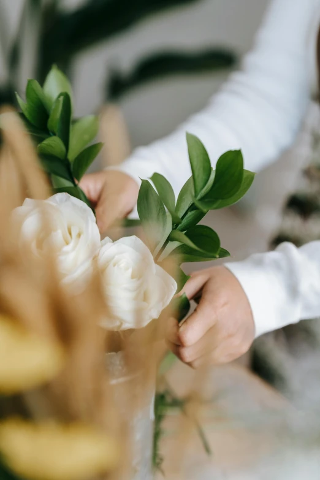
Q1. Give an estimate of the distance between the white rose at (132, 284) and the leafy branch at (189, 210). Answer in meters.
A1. Looks like 0.120 meters.

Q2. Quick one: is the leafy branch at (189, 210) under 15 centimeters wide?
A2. Yes.

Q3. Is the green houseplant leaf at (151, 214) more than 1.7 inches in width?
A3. No.

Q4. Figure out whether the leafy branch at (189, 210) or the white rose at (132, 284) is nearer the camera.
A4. Going with the white rose.

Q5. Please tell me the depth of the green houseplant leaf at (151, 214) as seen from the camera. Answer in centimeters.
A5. I'd say 56.2 centimeters.

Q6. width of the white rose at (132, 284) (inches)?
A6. About 3.1 inches.

